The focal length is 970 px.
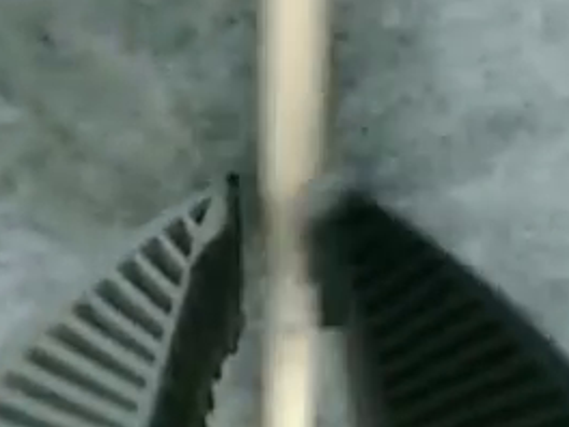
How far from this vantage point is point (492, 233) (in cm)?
11.2

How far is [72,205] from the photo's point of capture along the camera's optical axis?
110 mm

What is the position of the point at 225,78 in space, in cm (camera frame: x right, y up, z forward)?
(-0.6, 1.4, 10.1)

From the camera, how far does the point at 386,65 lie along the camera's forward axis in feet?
0.328

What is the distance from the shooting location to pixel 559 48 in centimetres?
9.8

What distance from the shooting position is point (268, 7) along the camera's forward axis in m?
0.096

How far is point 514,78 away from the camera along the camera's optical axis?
10.0 cm

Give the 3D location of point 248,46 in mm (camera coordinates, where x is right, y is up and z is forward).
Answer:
(-4, 17, 99)

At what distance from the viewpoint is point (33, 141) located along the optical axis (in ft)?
0.347

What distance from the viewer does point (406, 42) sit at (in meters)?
0.098

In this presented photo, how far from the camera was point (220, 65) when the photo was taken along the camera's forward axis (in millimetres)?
100

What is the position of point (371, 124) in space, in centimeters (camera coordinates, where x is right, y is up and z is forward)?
(0.9, 1.0, 10.4)

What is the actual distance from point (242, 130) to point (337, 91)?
0.037ft

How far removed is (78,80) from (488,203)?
0.047 meters
